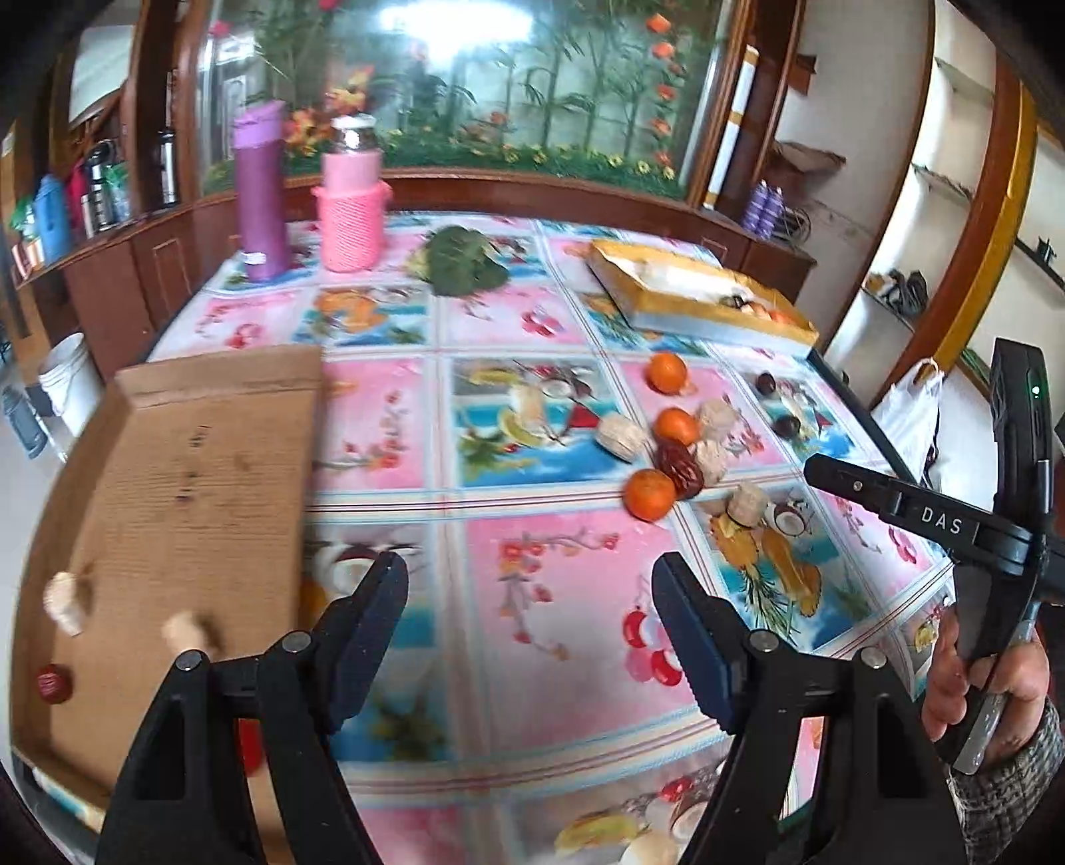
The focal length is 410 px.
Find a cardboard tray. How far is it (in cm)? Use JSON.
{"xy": [179, 497], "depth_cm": 18.5}
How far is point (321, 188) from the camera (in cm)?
35.0
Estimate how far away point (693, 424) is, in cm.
27.5
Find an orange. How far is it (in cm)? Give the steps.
Pixel: (649, 494)
Opposite edges: (634, 516), (663, 473)
Span in the image = sqrt((663 - 634)^2 + (516 - 473)^2) = 52 px
True span ≈ 3.0 cm
Distance from the camera = focal length * true span / span in the image = 410 * 3.0 / 52 = 23.7 cm
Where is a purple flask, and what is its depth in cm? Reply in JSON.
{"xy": [267, 223], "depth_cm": 34.6}
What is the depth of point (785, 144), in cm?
105.4
